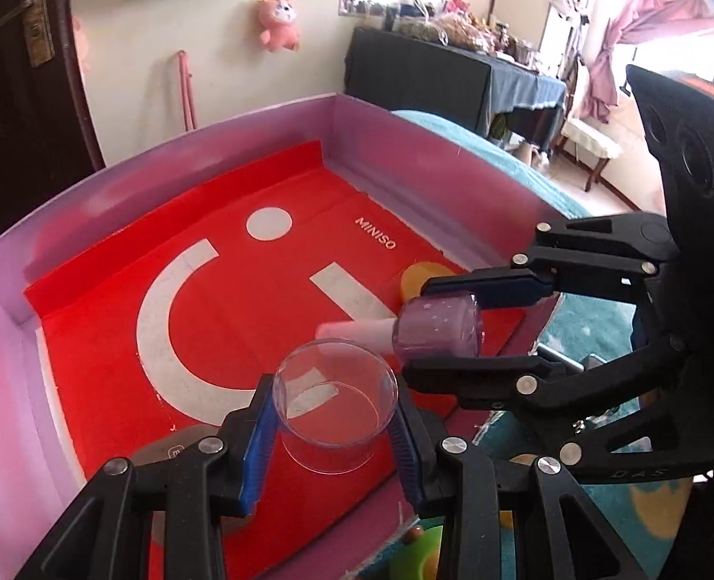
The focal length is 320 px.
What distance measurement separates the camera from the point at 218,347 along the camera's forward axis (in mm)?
153

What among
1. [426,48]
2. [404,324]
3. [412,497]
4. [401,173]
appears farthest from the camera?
[426,48]

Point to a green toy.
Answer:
[417, 575]

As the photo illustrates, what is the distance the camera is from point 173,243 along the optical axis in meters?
0.190

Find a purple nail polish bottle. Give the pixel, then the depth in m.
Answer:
(438,328), 0.122 m

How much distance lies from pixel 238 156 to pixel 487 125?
1.040 metres

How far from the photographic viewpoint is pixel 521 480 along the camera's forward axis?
64 millimetres

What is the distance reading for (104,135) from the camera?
0.724m

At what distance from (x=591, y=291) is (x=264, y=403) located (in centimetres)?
13.6

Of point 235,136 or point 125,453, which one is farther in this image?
point 235,136

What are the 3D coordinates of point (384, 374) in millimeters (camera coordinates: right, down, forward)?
(9, 26, 98)

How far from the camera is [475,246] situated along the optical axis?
0.219m

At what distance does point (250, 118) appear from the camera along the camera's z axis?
0.194 meters

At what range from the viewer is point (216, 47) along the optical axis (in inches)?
31.07

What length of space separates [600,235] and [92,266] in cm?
27.9

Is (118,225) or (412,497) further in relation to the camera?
(118,225)

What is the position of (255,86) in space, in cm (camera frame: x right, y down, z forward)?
(-36.4, -76.9, 100.3)

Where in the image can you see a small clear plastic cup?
[336,402]

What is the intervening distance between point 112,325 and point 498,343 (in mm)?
224

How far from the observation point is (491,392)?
9.6cm
